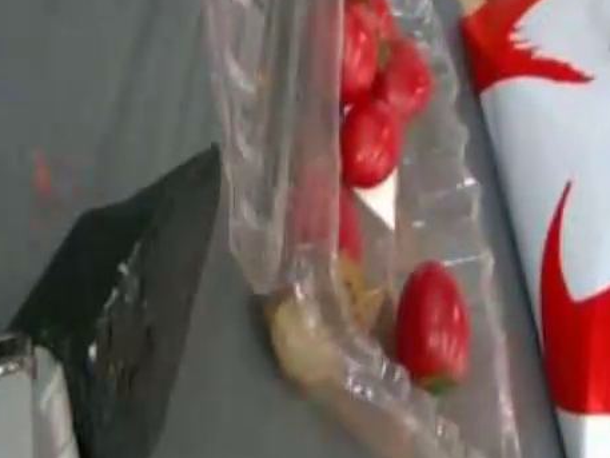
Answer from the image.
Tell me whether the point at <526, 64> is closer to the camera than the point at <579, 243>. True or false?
false
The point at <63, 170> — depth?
Along the camera's viewing axis, the point at <63, 170> is 12.5 centimetres out.
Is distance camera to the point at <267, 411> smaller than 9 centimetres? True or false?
false
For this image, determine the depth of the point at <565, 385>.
In this image, the depth of the point at <565, 385> is roughly 33.2 centimetres.
